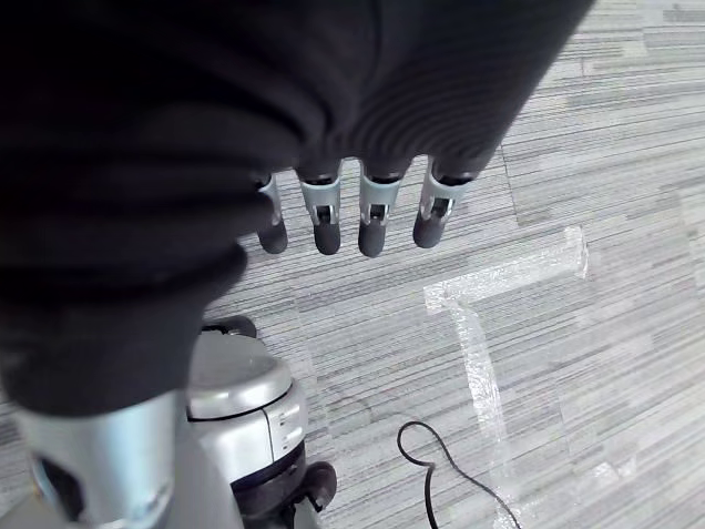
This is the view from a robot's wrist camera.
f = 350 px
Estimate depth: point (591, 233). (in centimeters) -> 78 cm
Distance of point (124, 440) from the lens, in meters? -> 0.07 m
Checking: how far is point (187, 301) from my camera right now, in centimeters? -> 6 cm
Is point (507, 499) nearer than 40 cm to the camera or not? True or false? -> false
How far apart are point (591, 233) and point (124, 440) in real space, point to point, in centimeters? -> 91 cm
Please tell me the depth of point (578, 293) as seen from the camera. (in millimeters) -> 760 mm
